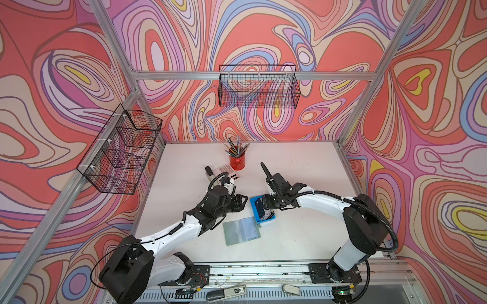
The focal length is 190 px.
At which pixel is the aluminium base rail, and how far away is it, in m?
(263, 273), 0.761 m
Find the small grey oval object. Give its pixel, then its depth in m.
(288, 288), 0.691 m
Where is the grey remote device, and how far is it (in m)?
(238, 290), 0.681 m
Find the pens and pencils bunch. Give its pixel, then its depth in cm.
(237, 151), 106.4 cm
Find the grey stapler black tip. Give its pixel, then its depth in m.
(207, 168), 1.037 m
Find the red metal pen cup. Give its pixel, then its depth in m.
(237, 164), 1.044 m
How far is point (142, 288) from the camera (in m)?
0.43
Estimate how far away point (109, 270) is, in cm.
42.7
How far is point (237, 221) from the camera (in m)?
0.89
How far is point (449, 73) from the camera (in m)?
0.61
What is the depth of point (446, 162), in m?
0.62
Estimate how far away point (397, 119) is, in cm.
80.8
